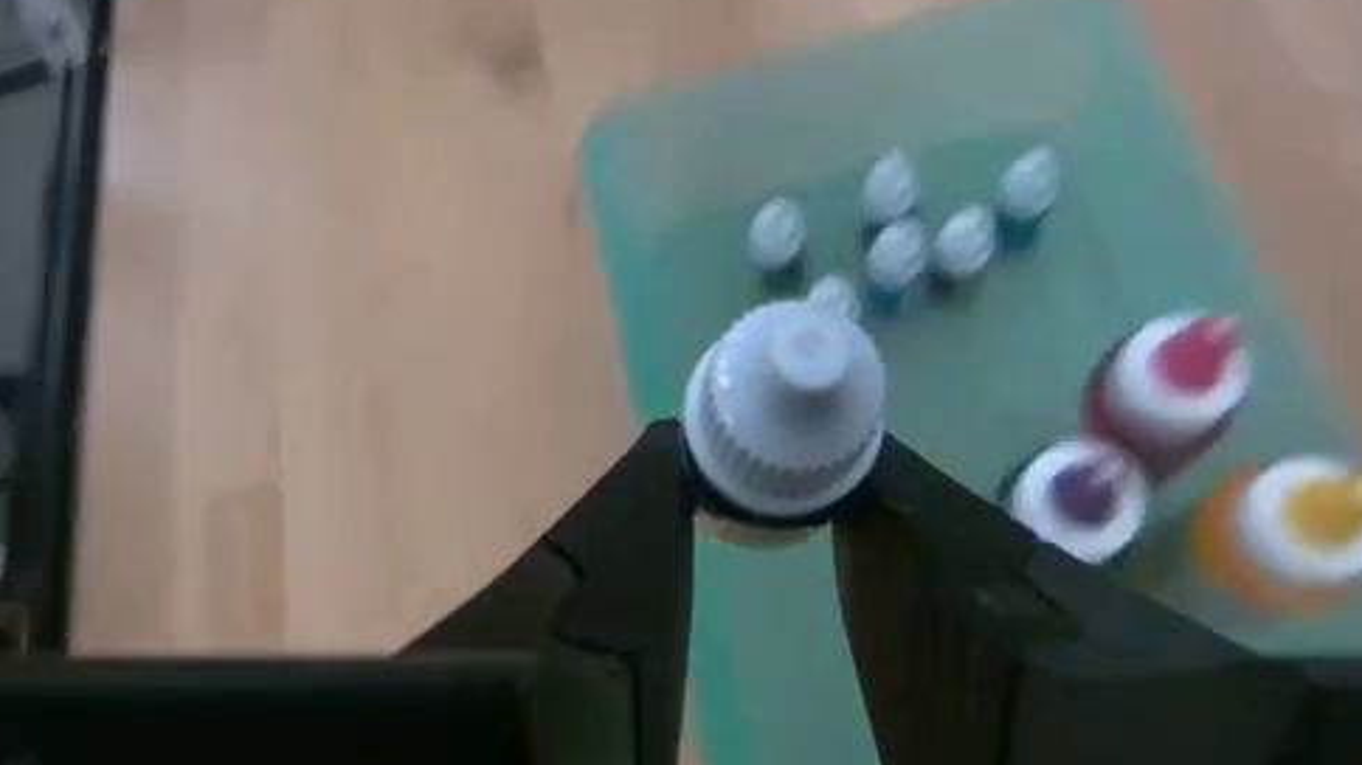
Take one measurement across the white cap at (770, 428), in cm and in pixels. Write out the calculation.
Real span ≈ 2.0 cm
Opposite edges: (711, 488), (865, 334)
Span in the image = √((865 - 711)² + (488 - 334)²) = 218 px
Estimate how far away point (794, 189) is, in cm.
37.2
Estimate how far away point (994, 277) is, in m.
0.341
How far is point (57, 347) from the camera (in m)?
0.410
